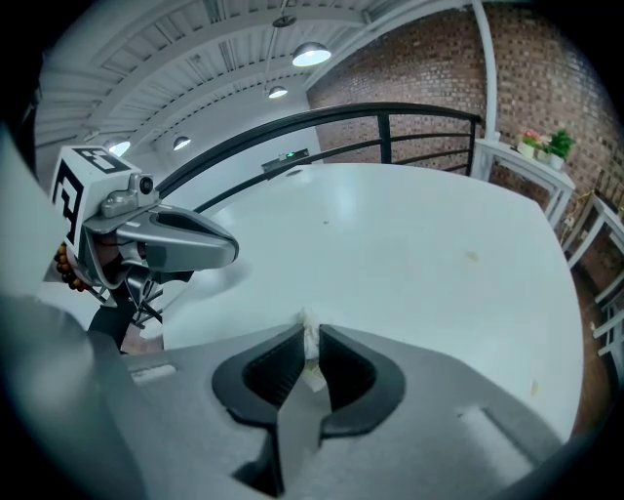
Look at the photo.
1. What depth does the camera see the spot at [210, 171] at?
Close to 395.0 centimetres.
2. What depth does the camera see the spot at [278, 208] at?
Close to 30.8 centimetres.
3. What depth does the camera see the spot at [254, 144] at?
Close to 57.0 centimetres.
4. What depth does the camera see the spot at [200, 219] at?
Close to 13.3 centimetres.
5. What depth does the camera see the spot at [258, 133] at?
Close to 53.9 centimetres.
